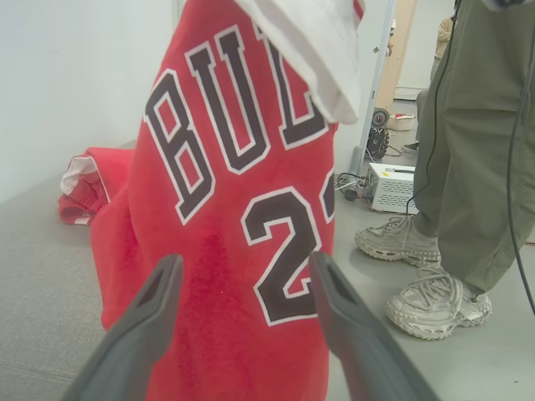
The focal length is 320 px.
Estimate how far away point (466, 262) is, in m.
0.636
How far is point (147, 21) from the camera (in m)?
1.099
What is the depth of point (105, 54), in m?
0.914
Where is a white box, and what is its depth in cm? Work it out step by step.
Position in the image: (387, 193)
Edges: (385, 211), (389, 164)
Span in pixels = sqrt((389 - 385)**2 + (211 - 164)**2) = 47 px
Physical span ~ 19.3 cm
Depth = focal length * physical span / span in pixels = 320 * 19.3 / 47 = 131.4 cm
